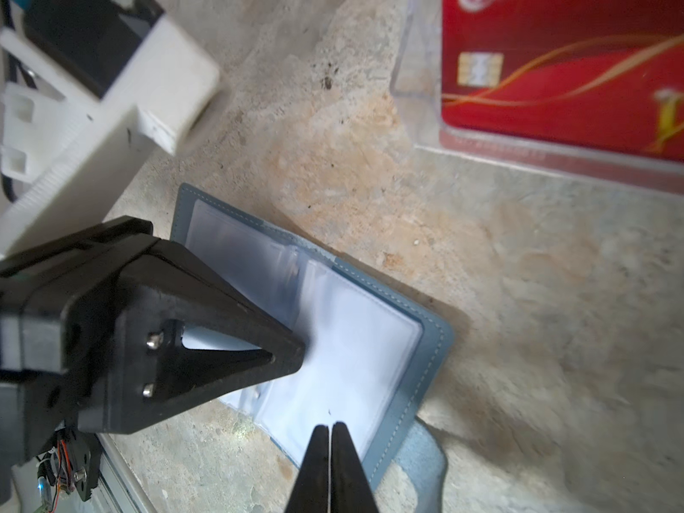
**Question:** How far off is the red credit cards near <594, 89> from whoever took this picture, in m? Number only.
**Answer:** 0.073

**Question:** Which object lies further away from the lens, the card holder near <372, 355> or the surface at <267, 256>?
**Answer:** surface at <267, 256>

**Question:** Estimate depth: the surface at <306, 148>. Give it in m. Number only.
**Answer:** 0.146

**Question:** Estimate the camera's range to the surface at <210, 367>. Give it in m. Number only.
**Answer:** 0.125

